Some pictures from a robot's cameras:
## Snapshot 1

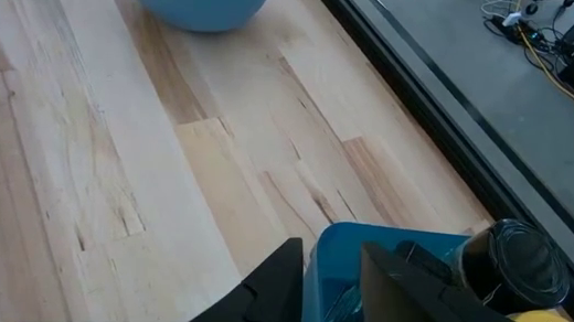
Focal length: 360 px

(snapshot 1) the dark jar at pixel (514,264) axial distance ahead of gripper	47 mm
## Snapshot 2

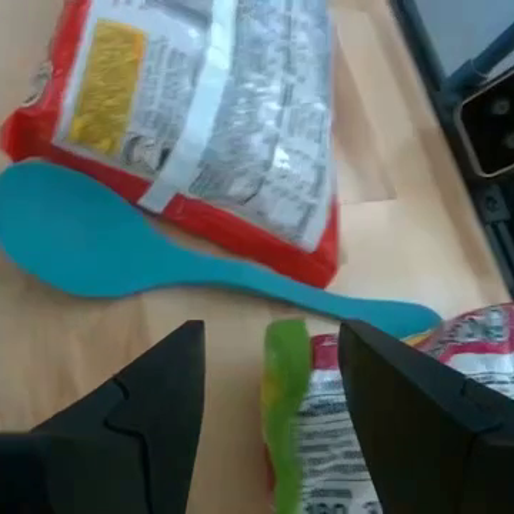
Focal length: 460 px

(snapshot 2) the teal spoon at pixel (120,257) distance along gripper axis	34 mm
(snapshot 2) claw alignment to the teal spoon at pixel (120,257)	45 mm to the left, then 9 mm up
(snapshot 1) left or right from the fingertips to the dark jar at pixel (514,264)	right
